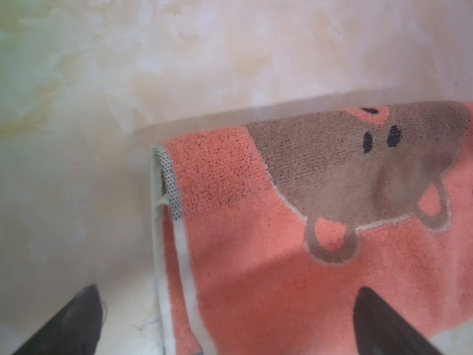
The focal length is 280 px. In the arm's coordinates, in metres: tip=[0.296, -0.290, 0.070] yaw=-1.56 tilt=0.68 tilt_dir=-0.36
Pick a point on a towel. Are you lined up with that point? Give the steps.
Towel: pixel (307, 208)
Spot straight below the gripper: (197, 271)
Gap right in the picture: about 0.059 m
Gap up in the picture: about 0.027 m
Picture right, in the arm's axes = (cos(yaw), sin(yaw)) = (cos(-1.56), sin(-1.56)) = (0.011, -1.000)
Picture up, in the arm's axes = (-sin(yaw), cos(yaw)) = (1.000, 0.011)
Move = gap right * picture right + gap up * picture up = 0.059 * (0.011, -1.000) + 0.027 * (1.000, 0.011) = (0.028, -0.059) m
New position = tip + move = (0.296, -0.290) + (0.028, -0.059) = (0.324, -0.349) m
Length of the move = sqrt(0.028^2 + (-0.059)^2) = 0.065 m
Lined up (within 0.02 m)? 0.065 >= 0.02, so no
